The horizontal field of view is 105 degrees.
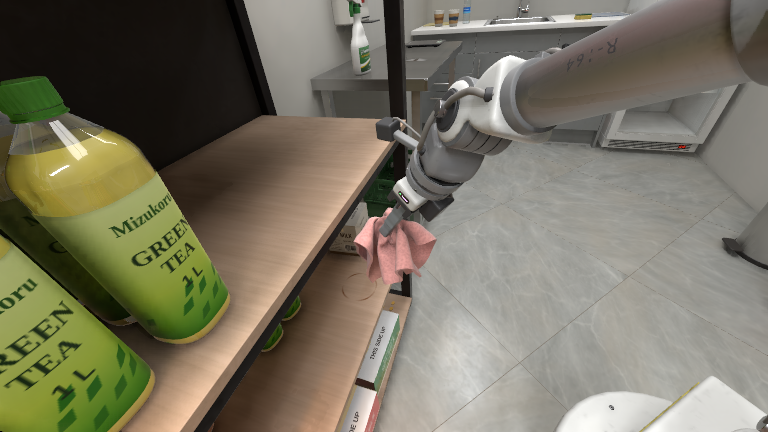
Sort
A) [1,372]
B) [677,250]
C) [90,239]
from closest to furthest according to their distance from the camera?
[1,372] → [90,239] → [677,250]

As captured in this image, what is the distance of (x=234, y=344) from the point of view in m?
0.31

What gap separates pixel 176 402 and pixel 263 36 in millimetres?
1052

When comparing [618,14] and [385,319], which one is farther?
[618,14]

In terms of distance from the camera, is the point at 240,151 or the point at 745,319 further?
the point at 745,319

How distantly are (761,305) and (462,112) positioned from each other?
1.86m

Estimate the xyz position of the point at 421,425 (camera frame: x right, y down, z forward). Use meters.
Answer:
(0.125, 0.699, 0.980)

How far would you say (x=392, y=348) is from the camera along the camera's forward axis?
1.09 metres

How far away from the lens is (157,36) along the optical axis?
2.112 feet

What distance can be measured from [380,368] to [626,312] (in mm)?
1083

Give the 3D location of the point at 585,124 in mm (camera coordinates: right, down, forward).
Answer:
(1630, -740, 2377)

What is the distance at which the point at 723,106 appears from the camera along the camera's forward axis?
1.99 metres

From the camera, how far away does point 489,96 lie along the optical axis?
21.8 cm

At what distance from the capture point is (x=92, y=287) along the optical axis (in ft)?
0.98

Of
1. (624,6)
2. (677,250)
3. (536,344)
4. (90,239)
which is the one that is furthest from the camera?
(624,6)

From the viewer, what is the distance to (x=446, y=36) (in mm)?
2341

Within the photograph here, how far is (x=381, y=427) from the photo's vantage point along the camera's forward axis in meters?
0.98

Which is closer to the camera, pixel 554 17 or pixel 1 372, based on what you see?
pixel 1 372

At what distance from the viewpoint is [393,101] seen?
812 millimetres

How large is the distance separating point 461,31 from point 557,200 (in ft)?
4.79

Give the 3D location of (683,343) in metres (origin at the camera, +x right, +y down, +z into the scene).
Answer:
(1.150, 0.489, 1.128)

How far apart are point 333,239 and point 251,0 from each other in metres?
0.87

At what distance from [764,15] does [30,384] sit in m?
0.41
